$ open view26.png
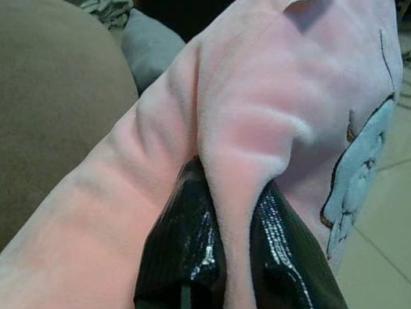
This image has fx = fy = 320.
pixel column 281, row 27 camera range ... 11.3 centimetres
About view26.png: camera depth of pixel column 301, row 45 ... 11.1 centimetres
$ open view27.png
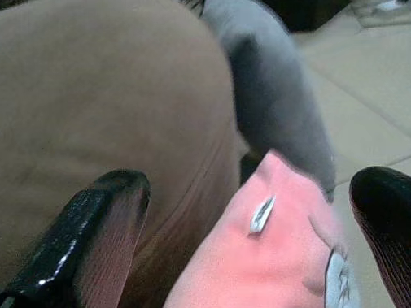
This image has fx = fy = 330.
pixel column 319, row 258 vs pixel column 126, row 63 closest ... Pixel column 319, row 258
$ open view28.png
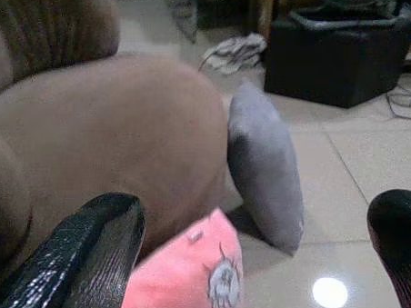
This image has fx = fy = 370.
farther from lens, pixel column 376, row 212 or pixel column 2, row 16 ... Pixel column 2, row 16
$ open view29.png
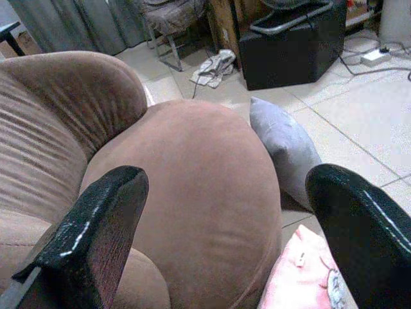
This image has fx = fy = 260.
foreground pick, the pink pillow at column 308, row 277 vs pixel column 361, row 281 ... Pixel column 361, row 281
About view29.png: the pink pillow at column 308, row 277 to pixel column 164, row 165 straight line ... 38.5 centimetres
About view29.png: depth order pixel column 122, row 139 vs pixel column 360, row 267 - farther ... Pixel column 122, row 139
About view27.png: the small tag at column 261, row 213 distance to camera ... 22.0 centimetres
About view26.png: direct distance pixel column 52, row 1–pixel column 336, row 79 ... 51.6 centimetres
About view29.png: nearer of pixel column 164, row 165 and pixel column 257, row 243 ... Pixel column 257, row 243
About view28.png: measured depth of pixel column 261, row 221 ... 89.8 centimetres
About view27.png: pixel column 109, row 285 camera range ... 7.6 centimetres
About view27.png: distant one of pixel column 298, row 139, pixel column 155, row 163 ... Pixel column 298, row 139
